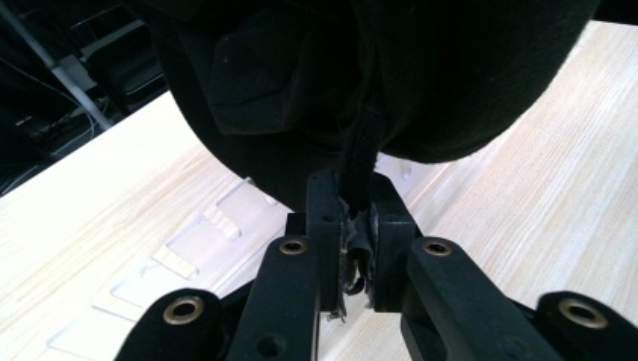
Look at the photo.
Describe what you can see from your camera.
My dark gripper jaws reach up from the bottom of the view and are closed on part of a large piece of black fabric, which fills the top of the image. Below it, a clear plastic piece with cutouts lies on a light wood-grain surface. The background at the upper left is dark and cluttered, with a metal bar visible.
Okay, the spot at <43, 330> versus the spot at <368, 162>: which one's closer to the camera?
The spot at <368, 162>
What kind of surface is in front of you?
It is a pale tabletop with a wood-grain pattern.
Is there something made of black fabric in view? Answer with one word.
Yes
